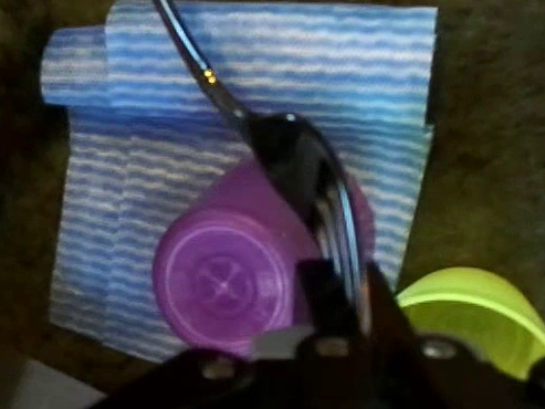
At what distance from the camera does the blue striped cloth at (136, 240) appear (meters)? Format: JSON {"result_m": 0.371}
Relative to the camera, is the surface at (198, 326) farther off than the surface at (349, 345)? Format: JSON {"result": true}
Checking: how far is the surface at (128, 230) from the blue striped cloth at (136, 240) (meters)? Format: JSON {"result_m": 0.006}
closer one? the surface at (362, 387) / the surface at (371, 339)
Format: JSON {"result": "surface at (362, 387)"}
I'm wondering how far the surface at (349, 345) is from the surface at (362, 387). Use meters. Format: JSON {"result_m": 0.016}
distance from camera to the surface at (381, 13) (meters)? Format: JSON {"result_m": 0.314}
